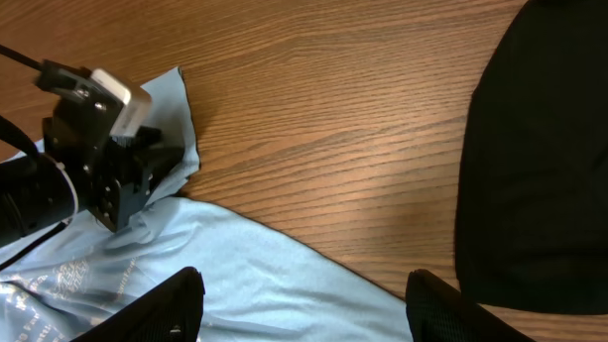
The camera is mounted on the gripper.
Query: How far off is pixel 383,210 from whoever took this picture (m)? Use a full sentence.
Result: Pixel 383,210 lies at roughly 0.298 m from the camera.
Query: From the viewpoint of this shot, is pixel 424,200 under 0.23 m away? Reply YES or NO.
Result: NO
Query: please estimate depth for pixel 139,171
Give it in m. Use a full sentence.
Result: The z-distance from the camera to pixel 139,171 is 0.275 m.
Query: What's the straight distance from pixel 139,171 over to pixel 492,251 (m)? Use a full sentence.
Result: Going straight from pixel 139,171 to pixel 492,251 covers 0.307 m.
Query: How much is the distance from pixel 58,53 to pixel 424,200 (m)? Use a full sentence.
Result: The direct distance between pixel 58,53 and pixel 424,200 works out to 0.483 m.
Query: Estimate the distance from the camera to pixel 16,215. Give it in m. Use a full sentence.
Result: By my estimate, pixel 16,215 is 0.218 m from the camera.
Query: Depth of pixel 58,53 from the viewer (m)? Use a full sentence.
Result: Seen from the camera, pixel 58,53 lies at a depth of 0.415 m.
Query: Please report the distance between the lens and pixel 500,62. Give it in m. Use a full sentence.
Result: In camera coordinates, pixel 500,62 has a depth of 0.269 m.
